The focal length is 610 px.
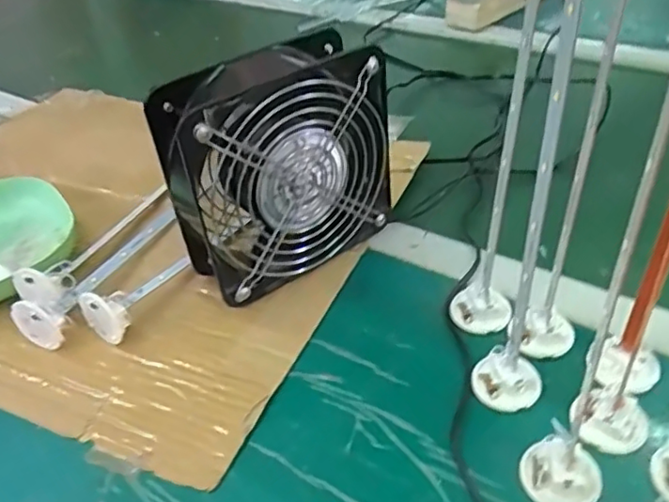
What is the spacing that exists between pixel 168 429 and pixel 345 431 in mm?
104

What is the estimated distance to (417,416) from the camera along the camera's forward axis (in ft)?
1.155

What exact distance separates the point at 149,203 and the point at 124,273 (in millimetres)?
89

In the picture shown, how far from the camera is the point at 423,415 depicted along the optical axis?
1.155 ft

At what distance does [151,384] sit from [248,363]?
0.062m

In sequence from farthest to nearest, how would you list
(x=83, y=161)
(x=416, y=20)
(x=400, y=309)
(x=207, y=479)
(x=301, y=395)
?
(x=416, y=20) > (x=83, y=161) > (x=400, y=309) > (x=301, y=395) > (x=207, y=479)

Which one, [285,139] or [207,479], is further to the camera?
[285,139]

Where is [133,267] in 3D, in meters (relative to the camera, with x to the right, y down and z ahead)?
(-0.156, 0.013, 0.476)

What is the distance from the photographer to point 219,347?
40.2 cm

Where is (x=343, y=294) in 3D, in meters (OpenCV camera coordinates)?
(0.006, 0.031, 0.434)

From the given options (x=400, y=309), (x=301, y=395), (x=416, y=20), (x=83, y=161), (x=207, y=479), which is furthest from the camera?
(x=416, y=20)

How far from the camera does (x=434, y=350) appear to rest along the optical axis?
389 mm

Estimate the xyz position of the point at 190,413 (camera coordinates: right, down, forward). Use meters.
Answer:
(-0.086, 0.096, 0.364)

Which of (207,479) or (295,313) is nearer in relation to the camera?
(207,479)

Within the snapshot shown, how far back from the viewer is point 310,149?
15.58 inches

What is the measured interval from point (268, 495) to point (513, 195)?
0.338 m

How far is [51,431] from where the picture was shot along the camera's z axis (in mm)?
374

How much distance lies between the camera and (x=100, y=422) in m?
0.371

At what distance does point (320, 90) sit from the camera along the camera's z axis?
1.233 ft

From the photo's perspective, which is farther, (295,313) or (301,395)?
(295,313)

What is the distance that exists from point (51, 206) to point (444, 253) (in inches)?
13.17

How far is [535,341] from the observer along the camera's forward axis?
378mm

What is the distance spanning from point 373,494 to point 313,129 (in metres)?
0.218
